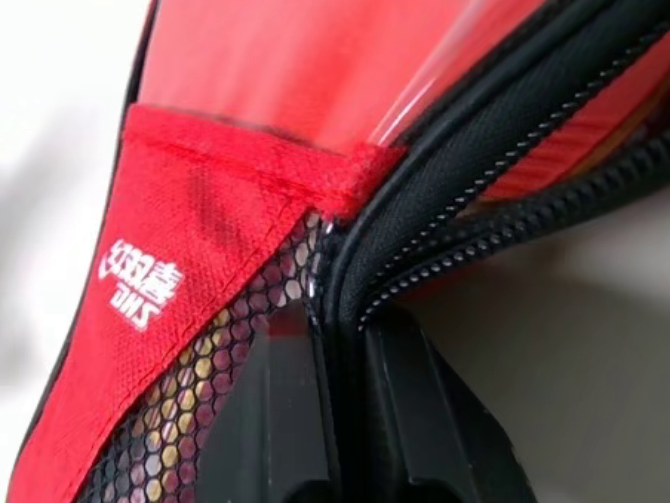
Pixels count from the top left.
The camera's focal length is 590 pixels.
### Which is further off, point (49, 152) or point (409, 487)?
point (49, 152)

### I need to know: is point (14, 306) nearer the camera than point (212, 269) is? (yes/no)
no

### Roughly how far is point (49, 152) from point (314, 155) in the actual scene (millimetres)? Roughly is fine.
221 millimeters

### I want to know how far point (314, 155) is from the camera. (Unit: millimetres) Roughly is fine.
99 millimeters

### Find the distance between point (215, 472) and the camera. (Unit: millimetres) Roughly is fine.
63 millimeters

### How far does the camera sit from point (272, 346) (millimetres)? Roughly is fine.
77 millimeters

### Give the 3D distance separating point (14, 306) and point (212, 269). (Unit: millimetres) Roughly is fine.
187 millimeters

